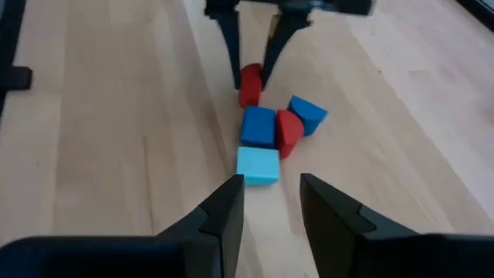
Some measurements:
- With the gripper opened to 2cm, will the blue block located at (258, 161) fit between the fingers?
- No.
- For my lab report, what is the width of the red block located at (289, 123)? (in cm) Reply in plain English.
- Around 2.3cm across.
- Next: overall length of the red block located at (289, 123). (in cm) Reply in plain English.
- I make the red block located at (289, 123) about 3.7cm.
